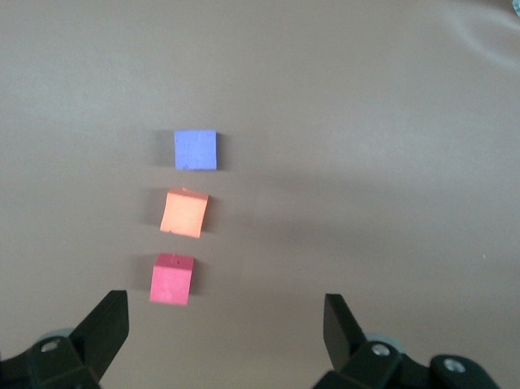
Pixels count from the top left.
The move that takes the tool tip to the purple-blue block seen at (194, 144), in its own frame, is 7.0 centimetres left, 9.5 centimetres up and 34.5 centimetres forward.
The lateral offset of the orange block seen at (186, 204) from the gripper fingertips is 8.3 centimetres left.
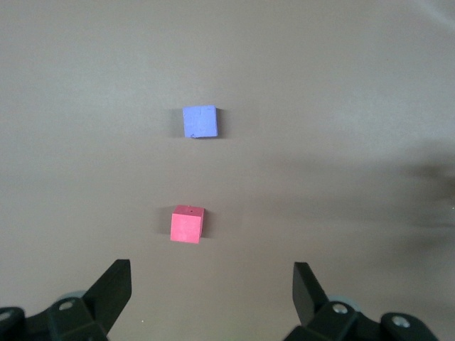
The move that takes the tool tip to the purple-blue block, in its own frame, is 4.7 centimetres left, 13.4 centimetres up and 37.8 centimetres forward.
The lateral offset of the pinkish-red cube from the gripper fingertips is 7.7 centimetres left.
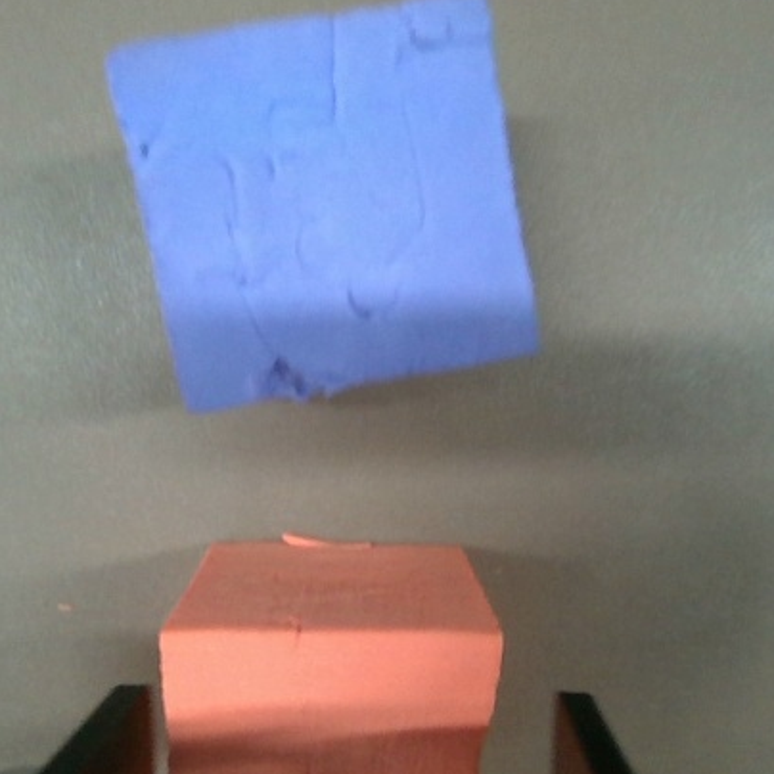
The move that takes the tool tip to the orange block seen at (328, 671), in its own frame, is 0.2 centimetres left, 2.7 centimetres up and 3.1 centimetres back.
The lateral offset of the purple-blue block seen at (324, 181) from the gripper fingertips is 0.2 centimetres left.
